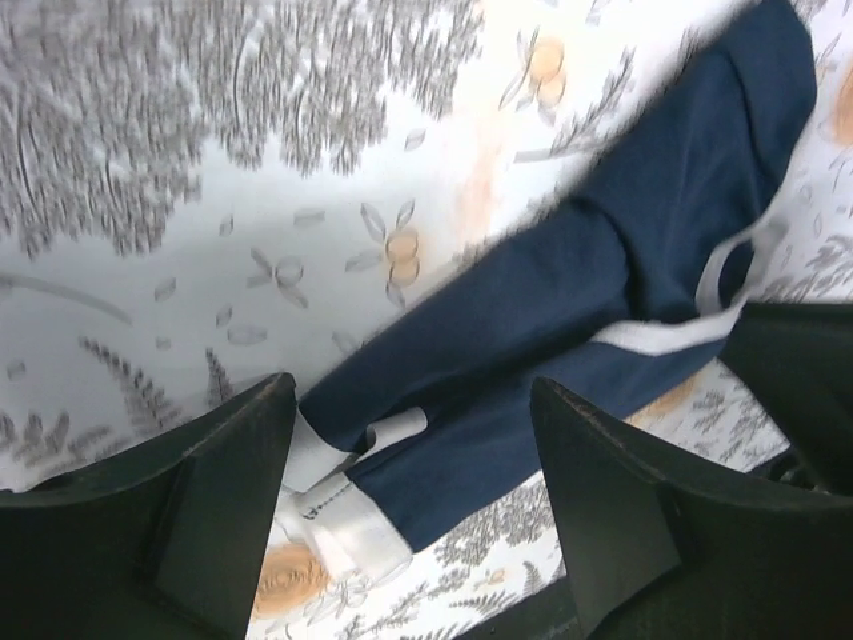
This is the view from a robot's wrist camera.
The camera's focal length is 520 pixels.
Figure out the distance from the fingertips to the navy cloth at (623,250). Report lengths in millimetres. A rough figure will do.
78
